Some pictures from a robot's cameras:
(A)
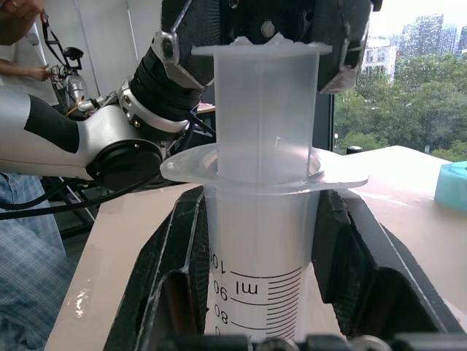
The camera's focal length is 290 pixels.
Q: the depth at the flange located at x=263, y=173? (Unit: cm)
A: About 7.4 cm.
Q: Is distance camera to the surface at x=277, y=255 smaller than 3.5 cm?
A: No.
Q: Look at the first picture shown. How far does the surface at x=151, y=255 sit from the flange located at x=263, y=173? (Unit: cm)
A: About 3.3 cm.
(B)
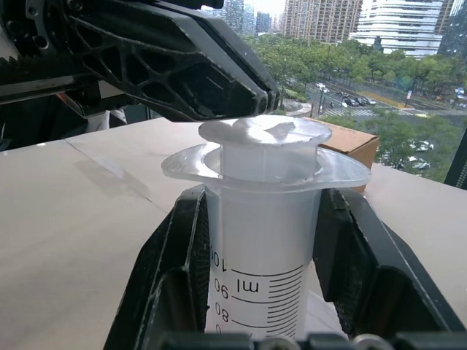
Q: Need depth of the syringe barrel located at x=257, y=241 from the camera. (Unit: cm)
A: About 8.1 cm.
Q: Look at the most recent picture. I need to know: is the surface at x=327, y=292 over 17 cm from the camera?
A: No.
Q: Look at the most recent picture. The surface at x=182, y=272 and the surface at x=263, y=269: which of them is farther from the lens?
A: The surface at x=263, y=269.
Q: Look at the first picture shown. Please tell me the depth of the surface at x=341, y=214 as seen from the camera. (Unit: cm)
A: About 7.0 cm.
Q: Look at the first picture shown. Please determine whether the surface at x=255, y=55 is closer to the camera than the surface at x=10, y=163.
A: Yes.
